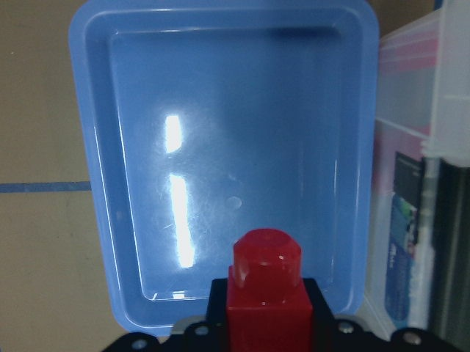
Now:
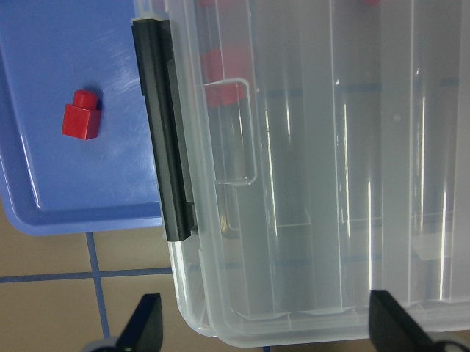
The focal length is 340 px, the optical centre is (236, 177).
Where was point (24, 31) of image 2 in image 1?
[151, 88]
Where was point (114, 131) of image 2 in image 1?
[249, 212]
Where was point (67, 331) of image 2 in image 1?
out of view
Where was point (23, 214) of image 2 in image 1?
[131, 309]
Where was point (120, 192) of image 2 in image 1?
hidden
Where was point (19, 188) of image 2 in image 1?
[128, 279]
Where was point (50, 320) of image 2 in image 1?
out of view
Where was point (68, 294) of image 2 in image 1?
out of view
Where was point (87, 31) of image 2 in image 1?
[234, 93]
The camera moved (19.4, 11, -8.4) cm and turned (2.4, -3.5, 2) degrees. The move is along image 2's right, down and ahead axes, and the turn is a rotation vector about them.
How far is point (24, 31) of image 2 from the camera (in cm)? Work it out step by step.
Match in image 1: (151, 88)
Lens distortion: small
Corrected for the turn = (151, 88) rotated by (-2.4, 3.5, -2) degrees = (171, 107)
Disparity in x = 171 - 24 = 147 px
Pixels from centre = 171 - 236 = -65 px
Depth = (focal length * move right - pixels from centre * move ahead) / disparity = (340 * 19.4 - (-65) * (-8.4)) / 147 = (6596 - 546) / 147 = 6050 / 147 = 41.2 cm
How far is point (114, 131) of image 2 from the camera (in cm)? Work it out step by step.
Match in image 1: (249, 212)
Lens distortion: small
Corrected for the turn = (249, 212) rotated by (-2.4, 3.5, -2) degrees = (271, 226)
Disparity in x = 271 - 114 = 157 px
Pixels from centre = 271 - 236 = 35 px
Depth = (focal length * move right - pixels from centre * move ahead) / disparity = (340 * 19.4 - 35 * (-8.4)) / 157 = (6596 - (-294)) / 157 = 6890 / 157 = 43.9 cm
